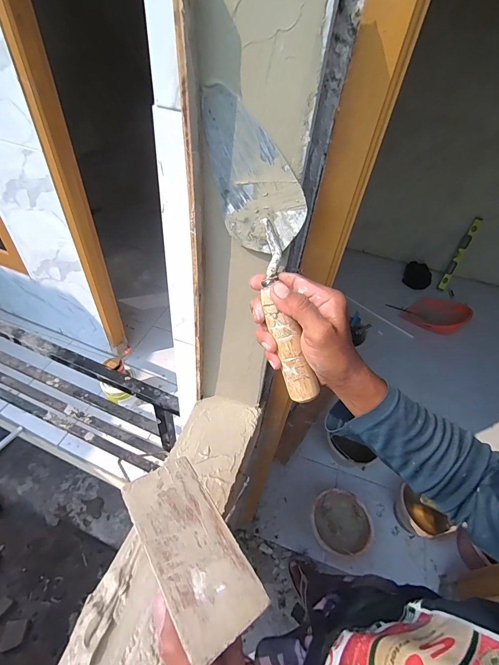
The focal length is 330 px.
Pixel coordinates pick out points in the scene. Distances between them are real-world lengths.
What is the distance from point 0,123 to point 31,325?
4.131 ft

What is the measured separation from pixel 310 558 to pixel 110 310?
1.48 meters

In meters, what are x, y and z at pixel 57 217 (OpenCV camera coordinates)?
(-0.813, -0.487, 1.395)

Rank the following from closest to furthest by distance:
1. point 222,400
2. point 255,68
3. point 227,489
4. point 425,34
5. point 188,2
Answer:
point 188,2 → point 255,68 → point 227,489 → point 222,400 → point 425,34

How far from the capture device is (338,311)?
12.59 inches

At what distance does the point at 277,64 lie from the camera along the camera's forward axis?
262 mm

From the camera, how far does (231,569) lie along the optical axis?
329mm

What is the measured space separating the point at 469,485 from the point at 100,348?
2.07m

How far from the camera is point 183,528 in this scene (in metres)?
0.35

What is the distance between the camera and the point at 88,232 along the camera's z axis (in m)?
1.46

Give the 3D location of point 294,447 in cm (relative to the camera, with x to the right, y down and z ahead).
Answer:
(21.4, 54.6, 155.7)

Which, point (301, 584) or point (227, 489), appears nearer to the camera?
point (227, 489)

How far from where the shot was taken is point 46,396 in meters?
1.37

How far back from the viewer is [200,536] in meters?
0.35

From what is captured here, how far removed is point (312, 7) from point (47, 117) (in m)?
1.26

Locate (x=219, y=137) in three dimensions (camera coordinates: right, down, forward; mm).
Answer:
(-28, -184, 309)

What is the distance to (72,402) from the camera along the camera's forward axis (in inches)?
52.96

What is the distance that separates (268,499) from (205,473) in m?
1.02

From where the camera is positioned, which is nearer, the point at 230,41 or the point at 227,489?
the point at 230,41

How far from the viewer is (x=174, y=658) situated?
281 mm

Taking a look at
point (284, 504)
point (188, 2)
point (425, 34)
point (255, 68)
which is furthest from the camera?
point (425, 34)

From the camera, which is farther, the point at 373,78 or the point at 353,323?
the point at 353,323

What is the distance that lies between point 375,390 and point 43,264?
179.1 centimetres
